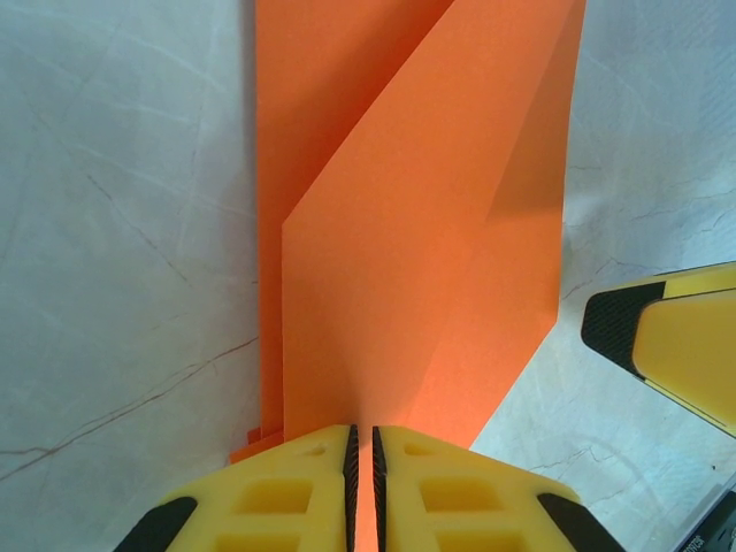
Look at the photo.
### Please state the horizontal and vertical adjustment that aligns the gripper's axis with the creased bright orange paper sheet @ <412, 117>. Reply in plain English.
Shift 0.9 centimeters right and 6.2 centimeters up.

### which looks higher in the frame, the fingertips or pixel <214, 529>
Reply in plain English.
The fingertips are higher in the frame.

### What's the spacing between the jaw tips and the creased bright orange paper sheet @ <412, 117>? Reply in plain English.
Around 6.7 centimeters, I'd say.

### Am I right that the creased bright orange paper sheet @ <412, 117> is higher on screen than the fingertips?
Yes.

